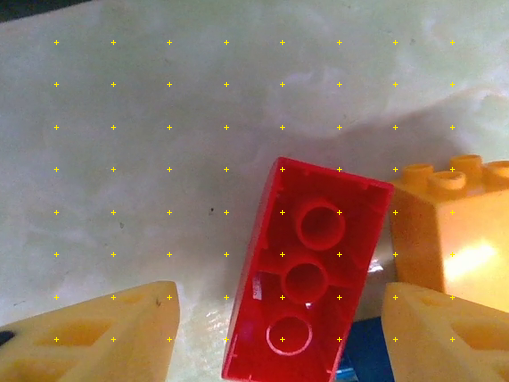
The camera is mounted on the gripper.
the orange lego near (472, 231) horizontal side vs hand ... right
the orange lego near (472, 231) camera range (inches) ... 3.5
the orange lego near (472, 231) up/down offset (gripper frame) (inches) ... 0.6 up
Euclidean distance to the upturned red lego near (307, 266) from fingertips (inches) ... 0.3
